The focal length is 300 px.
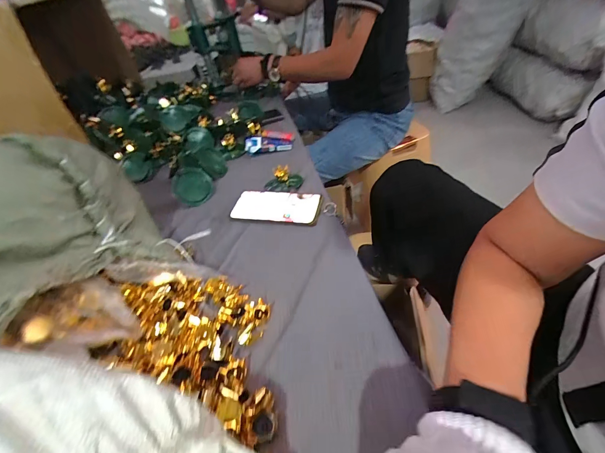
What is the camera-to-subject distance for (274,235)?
49.2 centimetres

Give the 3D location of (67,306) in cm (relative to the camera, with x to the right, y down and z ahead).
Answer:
(-28.4, 9.7, 36.1)

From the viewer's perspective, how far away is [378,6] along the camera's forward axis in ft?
2.748

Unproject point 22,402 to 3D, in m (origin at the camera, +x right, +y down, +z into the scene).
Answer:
(-0.202, 0.127, 0.215)

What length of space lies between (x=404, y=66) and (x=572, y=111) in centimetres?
145.8

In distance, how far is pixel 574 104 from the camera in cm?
180.8

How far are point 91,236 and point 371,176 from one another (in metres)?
1.072

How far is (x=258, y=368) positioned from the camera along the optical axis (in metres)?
0.342

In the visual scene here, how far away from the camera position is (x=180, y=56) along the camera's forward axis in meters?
1.525

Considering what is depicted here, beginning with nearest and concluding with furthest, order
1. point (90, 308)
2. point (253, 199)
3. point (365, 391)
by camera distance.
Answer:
point (365, 391), point (90, 308), point (253, 199)

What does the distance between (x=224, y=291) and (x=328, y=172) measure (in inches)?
26.86

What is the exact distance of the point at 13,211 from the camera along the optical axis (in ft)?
1.032

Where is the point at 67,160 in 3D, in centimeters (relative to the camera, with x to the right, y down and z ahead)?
(-28.1, -7.9, 35.7)

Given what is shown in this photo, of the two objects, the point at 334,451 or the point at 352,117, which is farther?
the point at 352,117

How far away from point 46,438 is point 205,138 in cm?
67.3

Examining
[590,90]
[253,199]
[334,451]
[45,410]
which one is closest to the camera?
[45,410]

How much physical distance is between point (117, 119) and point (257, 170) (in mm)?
390

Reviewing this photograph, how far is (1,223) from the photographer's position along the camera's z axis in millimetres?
310

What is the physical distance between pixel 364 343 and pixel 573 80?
91.36 inches

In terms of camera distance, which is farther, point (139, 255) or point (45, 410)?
point (139, 255)

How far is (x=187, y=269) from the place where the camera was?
419mm

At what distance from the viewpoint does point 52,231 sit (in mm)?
346

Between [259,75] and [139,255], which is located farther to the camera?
[259,75]
